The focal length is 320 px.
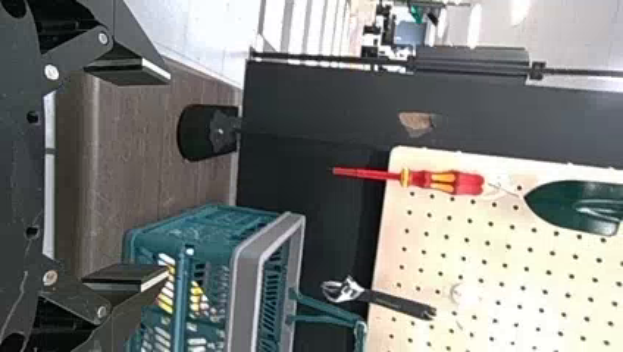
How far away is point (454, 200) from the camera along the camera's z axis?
1.551 ft

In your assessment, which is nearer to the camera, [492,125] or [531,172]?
[531,172]

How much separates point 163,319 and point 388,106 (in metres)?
0.45

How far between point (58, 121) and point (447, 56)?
2.20 metres

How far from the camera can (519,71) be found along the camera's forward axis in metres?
1.77

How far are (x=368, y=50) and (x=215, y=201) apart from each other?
13.038ft

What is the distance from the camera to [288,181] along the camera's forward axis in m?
0.57

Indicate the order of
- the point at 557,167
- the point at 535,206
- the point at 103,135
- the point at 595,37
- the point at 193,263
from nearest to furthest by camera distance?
the point at 103,135 < the point at 193,263 < the point at 535,206 < the point at 557,167 < the point at 595,37

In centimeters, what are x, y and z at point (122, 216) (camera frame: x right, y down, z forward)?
(-20.4, 4.5, 34.1)

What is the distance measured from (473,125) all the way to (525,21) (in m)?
4.25

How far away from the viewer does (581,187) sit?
363mm

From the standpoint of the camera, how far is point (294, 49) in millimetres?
2553

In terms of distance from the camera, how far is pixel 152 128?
14.68 inches

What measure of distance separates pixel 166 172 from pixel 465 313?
1.569 ft

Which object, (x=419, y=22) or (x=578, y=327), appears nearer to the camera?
(x=578, y=327)

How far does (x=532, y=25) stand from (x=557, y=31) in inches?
10.69

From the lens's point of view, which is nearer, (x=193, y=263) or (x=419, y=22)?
(x=193, y=263)

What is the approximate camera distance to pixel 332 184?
1.821 feet

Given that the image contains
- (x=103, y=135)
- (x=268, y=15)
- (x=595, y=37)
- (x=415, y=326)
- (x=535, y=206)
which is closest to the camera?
(x=103, y=135)

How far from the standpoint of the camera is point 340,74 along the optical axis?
564mm

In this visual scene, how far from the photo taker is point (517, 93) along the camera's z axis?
510 millimetres

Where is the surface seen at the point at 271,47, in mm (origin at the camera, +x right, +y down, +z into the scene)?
(-277, -868, 2157)

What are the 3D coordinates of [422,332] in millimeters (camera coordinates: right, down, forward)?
(174, 248, 497)
